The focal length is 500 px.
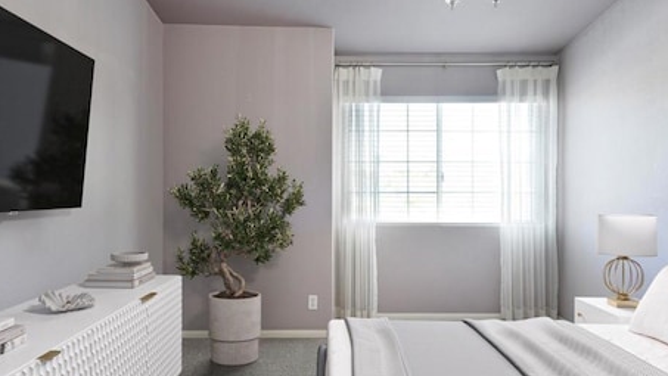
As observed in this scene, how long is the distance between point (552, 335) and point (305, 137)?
2.58 meters

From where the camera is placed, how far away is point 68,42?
2.49 m

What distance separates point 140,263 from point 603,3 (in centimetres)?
380

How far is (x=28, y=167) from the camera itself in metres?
1.96

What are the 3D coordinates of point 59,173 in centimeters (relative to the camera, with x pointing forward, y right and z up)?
(221, -124, 7)

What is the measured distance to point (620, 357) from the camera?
2.04 meters

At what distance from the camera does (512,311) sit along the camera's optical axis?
489 centimetres

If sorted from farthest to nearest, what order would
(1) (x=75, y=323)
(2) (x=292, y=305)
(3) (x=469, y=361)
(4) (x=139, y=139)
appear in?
(2) (x=292, y=305) → (4) (x=139, y=139) → (3) (x=469, y=361) → (1) (x=75, y=323)

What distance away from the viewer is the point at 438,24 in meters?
4.21

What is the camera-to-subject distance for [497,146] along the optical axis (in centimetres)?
498

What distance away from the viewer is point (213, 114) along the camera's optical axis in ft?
14.0

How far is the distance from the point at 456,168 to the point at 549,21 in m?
1.55

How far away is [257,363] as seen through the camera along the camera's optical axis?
3612mm

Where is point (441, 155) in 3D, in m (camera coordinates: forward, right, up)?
(5.04, 1.07, 0.32)

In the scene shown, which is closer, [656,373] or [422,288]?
[656,373]

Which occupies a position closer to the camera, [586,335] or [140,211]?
[586,335]

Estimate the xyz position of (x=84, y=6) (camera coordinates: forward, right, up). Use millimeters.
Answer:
(2689, -1367, 993)

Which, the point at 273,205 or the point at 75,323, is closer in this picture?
the point at 75,323

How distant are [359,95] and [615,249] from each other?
8.58ft

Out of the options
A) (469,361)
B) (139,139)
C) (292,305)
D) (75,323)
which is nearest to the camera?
(75,323)

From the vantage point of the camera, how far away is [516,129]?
16.2ft

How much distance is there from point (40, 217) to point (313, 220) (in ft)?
7.79

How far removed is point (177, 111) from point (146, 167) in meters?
0.66
